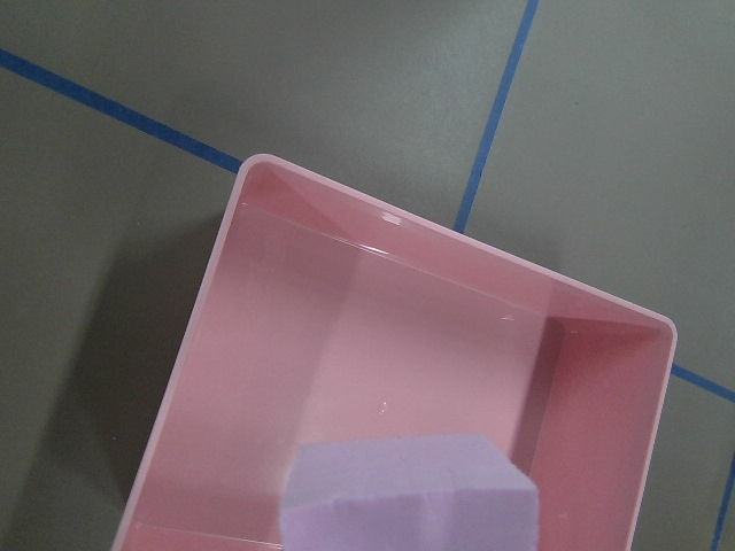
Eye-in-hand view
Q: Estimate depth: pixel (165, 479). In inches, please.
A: 13.8 inches
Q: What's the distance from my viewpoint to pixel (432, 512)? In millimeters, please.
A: 133 millimeters
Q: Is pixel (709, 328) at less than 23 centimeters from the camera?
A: Nope
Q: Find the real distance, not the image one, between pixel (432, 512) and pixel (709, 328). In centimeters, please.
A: 52.5 centimeters
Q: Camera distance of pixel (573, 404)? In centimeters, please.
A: 43.9 centimeters
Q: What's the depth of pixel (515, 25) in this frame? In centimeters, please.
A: 45.8 centimeters
